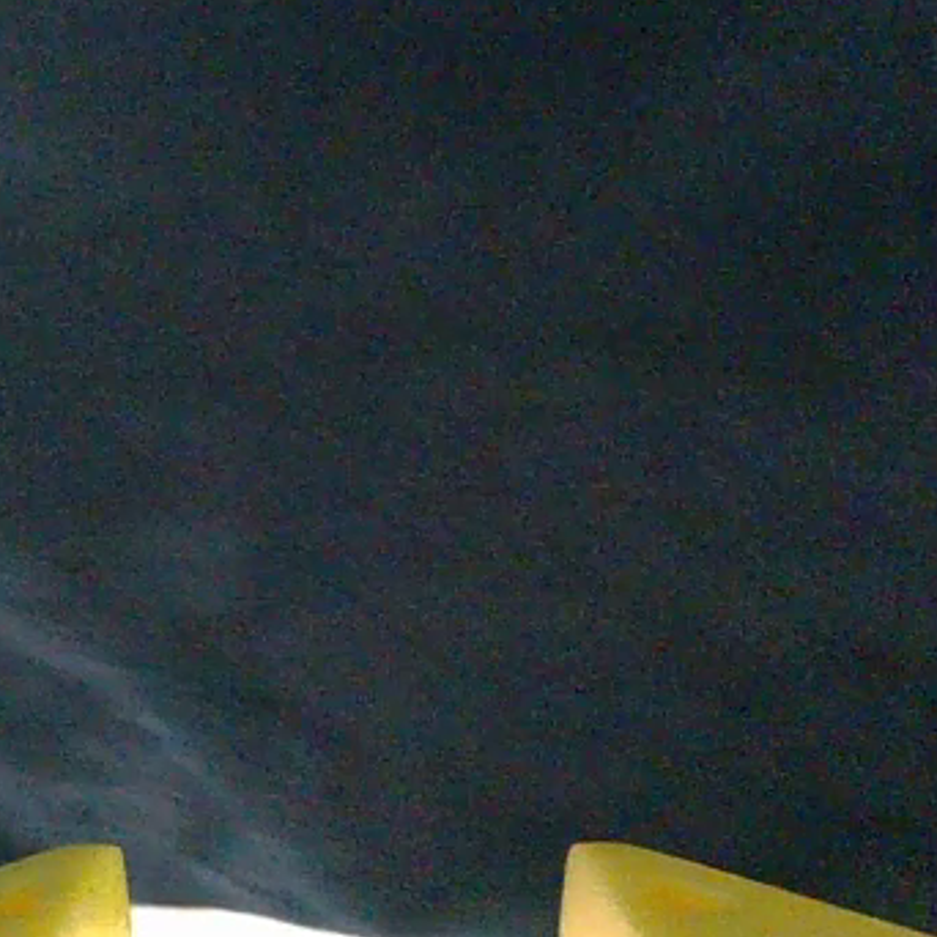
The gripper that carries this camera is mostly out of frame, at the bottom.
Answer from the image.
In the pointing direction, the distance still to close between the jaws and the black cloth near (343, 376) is 9.0 centimeters.
